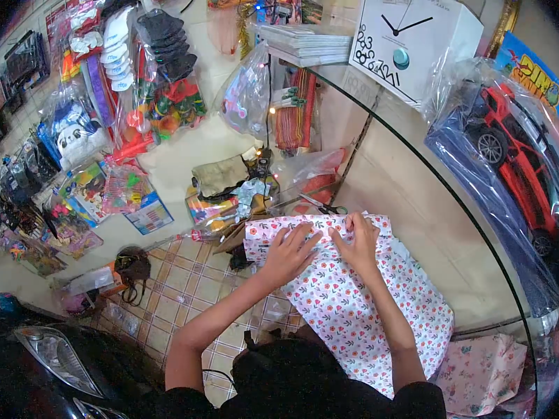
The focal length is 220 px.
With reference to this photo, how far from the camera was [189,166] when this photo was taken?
2.162m

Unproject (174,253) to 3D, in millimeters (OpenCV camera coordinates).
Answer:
(-813, 342, 1504)

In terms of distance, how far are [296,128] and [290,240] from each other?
32.3cm

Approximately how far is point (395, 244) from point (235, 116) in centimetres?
65.2

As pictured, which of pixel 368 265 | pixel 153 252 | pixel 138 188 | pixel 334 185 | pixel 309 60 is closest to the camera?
pixel 309 60

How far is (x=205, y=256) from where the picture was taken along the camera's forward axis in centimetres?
146.7

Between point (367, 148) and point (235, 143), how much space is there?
2.727 ft

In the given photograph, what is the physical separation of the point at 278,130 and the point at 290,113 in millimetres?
83

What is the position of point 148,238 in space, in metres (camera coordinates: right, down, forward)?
(-0.953, 0.215, 1.347)

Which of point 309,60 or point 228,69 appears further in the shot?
point 228,69

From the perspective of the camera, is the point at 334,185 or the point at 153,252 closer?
the point at 334,185

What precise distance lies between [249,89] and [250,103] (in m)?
0.049

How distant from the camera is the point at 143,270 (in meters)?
1.323

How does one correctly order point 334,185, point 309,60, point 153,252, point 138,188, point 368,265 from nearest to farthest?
point 309,60
point 368,265
point 334,185
point 138,188
point 153,252

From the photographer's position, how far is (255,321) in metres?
1.278

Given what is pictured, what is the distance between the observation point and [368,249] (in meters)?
0.379

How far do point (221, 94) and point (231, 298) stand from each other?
66.9cm

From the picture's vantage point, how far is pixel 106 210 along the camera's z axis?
838 mm

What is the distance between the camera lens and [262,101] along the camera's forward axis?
600 millimetres

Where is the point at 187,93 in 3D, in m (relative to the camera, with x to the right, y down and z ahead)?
(-0.314, -0.394, 0.602)

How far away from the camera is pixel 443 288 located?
1.427 ft

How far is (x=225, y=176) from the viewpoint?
1.105 metres

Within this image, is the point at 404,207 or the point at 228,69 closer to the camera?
the point at 404,207
